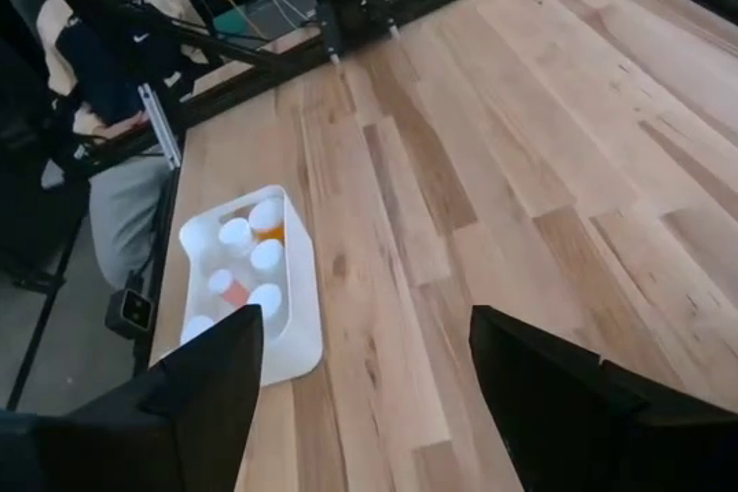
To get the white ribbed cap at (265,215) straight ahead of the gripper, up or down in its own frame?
Down
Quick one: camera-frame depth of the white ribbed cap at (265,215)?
48.0 centimetres
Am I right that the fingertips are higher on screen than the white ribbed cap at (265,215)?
No
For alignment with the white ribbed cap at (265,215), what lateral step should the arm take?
Left 8.0 centimetres
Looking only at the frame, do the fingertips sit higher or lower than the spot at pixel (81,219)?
Lower
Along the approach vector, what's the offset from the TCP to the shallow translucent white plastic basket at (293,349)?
23.5 centimetres
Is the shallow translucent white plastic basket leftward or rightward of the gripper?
Left
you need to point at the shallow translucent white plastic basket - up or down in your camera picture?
Down
